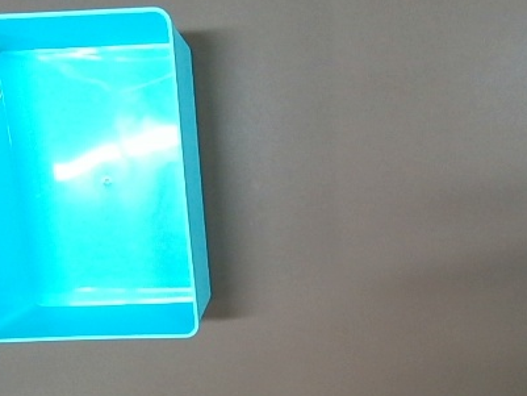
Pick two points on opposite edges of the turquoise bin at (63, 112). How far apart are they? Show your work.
True size ≈ 32.5 cm
Edge pixels: (51, 12), (77, 338)
Size in pixels = sqrt((77 - 51)^2 + (338 - 12)^2) = 327 px
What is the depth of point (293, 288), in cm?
62.5
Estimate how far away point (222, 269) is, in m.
0.621
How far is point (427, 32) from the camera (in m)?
0.561
